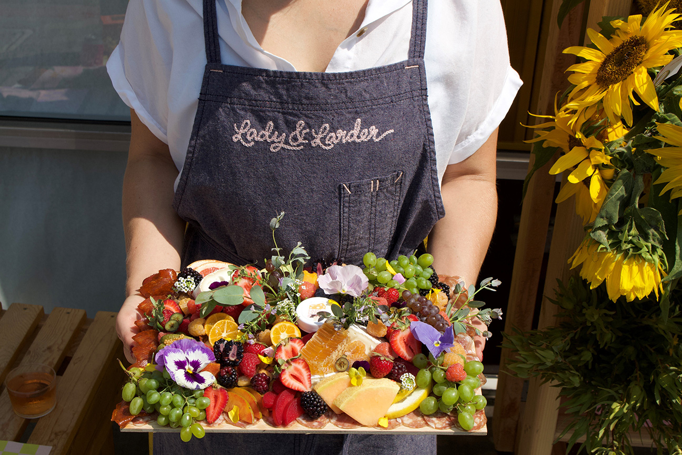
(1) How distant is the apron pocket at <368, 216> from the grape cluster at <166, 401>? Use centimeters.
Solution: 32.5 cm
(2) Guess how far the cantaloupe slice at <368, 399> is from the lens. Use centimeters.
Solution: 79.2 cm
(3) How wide should I open the fingers to get around the apron pocket? Use centimeters.
Solution: 7.1 cm
